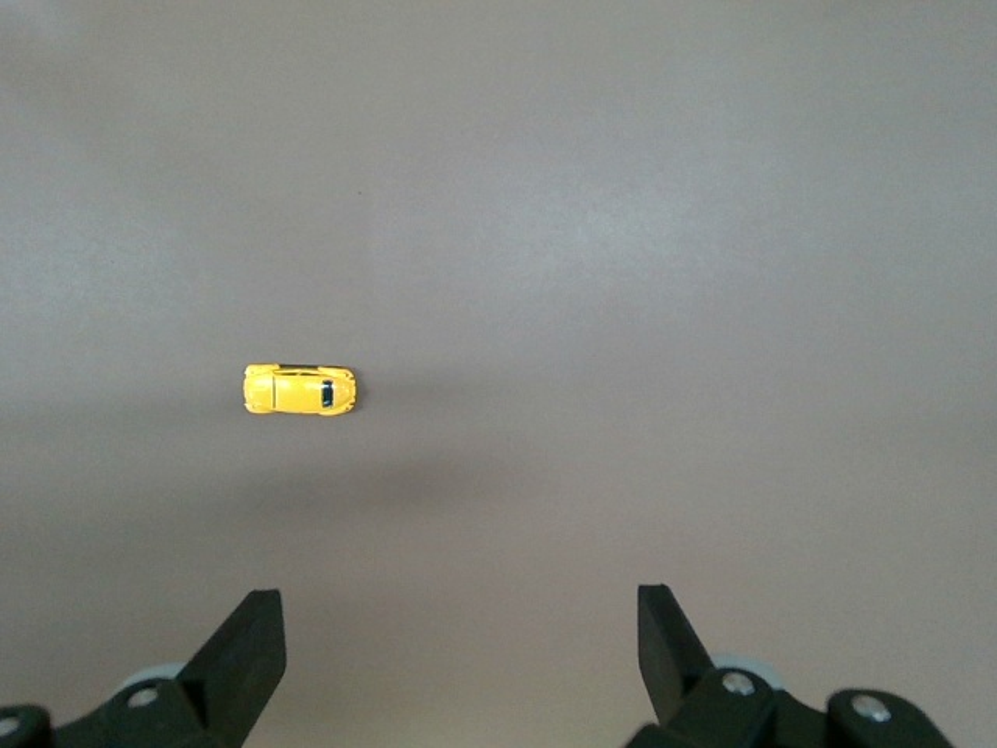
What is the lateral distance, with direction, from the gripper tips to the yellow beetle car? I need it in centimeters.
left: 19.4
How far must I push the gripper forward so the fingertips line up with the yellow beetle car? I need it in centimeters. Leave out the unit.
39.4
